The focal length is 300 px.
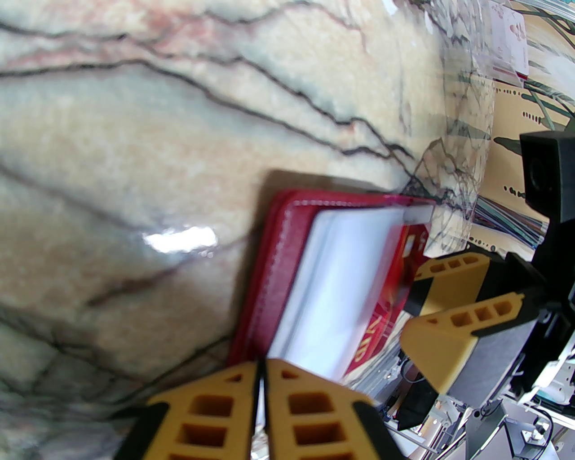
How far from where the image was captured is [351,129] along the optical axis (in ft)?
0.286

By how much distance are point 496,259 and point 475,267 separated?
19 mm

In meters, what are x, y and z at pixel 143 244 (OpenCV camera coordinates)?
(-0.022, 0.004, 0.054)

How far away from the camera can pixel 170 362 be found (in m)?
0.068

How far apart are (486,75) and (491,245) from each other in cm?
43.0

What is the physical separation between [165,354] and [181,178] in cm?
4.3

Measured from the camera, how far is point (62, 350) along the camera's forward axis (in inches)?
1.83

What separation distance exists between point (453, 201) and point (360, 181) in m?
0.222

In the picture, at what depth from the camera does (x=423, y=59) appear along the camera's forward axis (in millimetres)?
113

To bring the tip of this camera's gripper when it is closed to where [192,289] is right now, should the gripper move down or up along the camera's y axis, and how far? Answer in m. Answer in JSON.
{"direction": "up", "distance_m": 0.030}

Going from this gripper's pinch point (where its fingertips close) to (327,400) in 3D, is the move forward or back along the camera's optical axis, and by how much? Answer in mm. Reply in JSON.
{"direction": "back", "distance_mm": 28}

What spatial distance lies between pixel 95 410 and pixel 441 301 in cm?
17.7

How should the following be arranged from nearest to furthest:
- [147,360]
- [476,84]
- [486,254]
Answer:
1. [147,360]
2. [486,254]
3. [476,84]

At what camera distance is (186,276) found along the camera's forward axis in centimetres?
6.3

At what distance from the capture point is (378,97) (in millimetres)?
93

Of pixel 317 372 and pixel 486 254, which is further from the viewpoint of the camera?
pixel 486 254

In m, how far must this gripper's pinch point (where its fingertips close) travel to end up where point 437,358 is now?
0.086

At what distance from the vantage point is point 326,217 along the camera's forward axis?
7.9cm

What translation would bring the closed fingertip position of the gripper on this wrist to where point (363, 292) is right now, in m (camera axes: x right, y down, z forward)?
(0.046, -0.017, 0.019)

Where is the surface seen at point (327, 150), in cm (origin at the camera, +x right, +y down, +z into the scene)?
(1.9, -2.0, 8.2)

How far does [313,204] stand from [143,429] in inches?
2.70

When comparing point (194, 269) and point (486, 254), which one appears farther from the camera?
point (486, 254)

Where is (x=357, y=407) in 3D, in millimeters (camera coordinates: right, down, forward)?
(23, 44, 57)

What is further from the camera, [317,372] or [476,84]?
[476,84]

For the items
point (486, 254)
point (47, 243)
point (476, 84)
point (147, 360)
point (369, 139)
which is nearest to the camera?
point (47, 243)

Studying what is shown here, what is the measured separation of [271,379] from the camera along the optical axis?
73 mm

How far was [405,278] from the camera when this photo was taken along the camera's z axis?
0.466 feet
